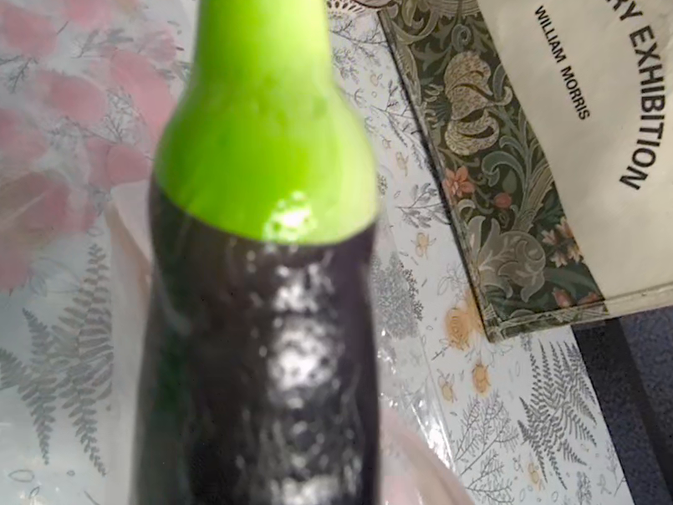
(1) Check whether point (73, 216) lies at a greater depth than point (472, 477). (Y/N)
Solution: N
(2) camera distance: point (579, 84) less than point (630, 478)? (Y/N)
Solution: Y
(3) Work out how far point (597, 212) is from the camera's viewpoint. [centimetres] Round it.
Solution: 43
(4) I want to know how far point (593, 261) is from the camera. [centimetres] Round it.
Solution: 44
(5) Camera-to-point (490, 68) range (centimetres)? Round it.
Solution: 46
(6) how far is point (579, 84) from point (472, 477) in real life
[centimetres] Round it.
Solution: 26
